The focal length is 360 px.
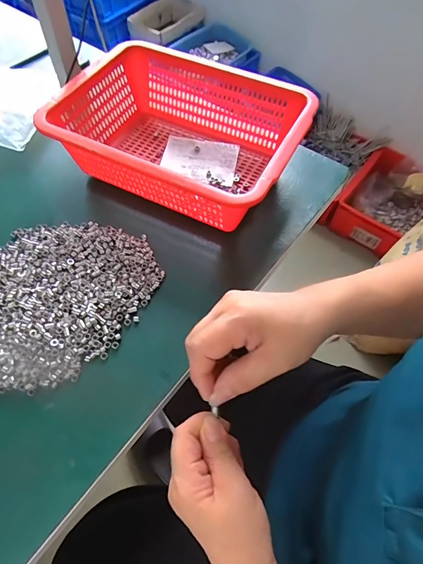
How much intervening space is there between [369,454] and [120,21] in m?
2.018

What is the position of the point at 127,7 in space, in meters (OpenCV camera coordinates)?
(-0.411, -1.344, 1.783)

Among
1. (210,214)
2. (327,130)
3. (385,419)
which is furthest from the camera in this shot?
(327,130)

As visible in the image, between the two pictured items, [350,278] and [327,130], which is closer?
[350,278]

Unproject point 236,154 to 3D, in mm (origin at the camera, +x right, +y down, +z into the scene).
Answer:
(37, -191, 548)

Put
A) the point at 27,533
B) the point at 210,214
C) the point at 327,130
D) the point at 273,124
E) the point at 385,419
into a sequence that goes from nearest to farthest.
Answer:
the point at 385,419
the point at 27,533
the point at 210,214
the point at 273,124
the point at 327,130

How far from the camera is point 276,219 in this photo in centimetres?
48.8

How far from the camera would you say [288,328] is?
27.3 cm

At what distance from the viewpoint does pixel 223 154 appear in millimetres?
551

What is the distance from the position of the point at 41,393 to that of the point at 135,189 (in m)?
0.278

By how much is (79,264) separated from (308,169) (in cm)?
35.7

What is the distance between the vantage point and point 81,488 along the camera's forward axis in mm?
323

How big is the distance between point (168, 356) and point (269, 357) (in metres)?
0.147

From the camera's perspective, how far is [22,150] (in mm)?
538

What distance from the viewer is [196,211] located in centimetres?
45.5

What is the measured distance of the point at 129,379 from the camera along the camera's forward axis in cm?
37.3

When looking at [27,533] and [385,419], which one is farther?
[27,533]

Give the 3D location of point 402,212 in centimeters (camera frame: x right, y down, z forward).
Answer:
(78.7, -28.8, 152.2)

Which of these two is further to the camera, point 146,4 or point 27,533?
point 146,4

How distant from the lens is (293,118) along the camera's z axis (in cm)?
50.6

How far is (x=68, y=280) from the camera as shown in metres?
0.424

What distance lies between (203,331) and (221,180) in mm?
302
